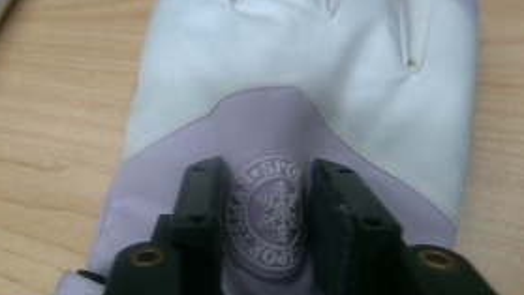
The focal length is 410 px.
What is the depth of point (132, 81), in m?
0.170
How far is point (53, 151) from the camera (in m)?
0.161
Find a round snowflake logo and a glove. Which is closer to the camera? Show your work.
Round snowflake logo: at (263, 200), depth ≈ 9.7 cm
Glove: at (308, 59), depth ≈ 12.2 cm
Depths: 9.7 < 12.2
Closer: round snowflake logo
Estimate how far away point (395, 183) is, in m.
0.110
